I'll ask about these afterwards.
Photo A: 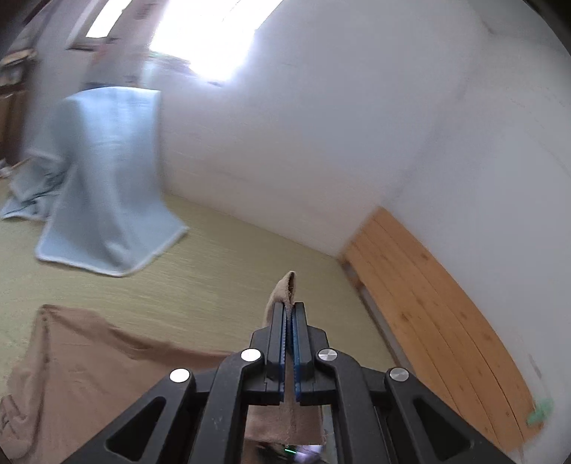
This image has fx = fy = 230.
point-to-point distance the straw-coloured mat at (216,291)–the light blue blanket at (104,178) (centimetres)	50.5
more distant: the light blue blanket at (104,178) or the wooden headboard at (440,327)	wooden headboard
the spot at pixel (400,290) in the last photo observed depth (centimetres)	97.9
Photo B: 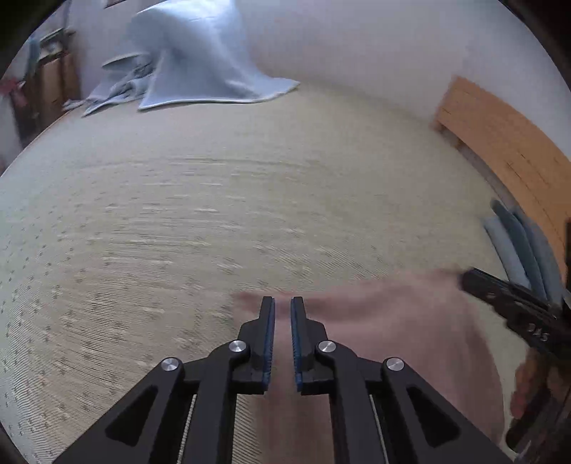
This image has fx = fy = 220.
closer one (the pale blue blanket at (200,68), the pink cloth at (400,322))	pink cloth
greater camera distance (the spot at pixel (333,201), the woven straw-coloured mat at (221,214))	spot at pixel (333,201)
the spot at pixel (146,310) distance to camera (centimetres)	13.3
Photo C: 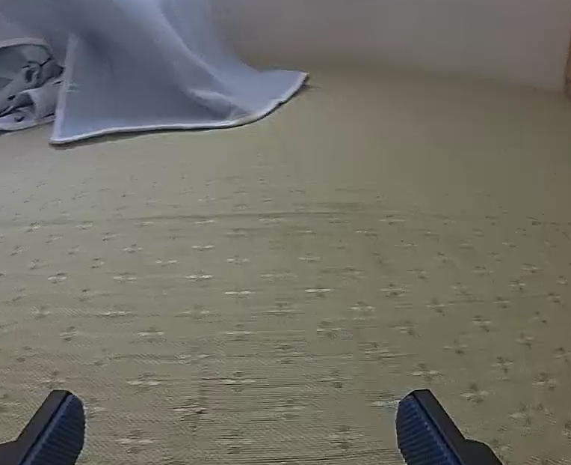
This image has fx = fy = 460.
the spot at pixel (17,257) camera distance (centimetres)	35.9
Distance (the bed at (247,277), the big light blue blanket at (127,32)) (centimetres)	61.7
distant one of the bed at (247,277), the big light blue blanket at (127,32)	big light blue blanket
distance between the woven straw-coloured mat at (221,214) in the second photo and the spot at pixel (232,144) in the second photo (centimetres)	14.0
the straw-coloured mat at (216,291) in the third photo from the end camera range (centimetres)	70.2
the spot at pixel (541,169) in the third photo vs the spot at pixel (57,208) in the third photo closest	spot at pixel (57,208) in the third photo
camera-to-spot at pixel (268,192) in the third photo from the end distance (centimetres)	112.7
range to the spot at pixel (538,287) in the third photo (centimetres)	35.4
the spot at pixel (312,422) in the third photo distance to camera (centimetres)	23.7
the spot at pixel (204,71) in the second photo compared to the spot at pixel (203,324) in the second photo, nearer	spot at pixel (203,324) in the second photo
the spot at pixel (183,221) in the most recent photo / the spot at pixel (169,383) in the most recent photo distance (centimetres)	19.4
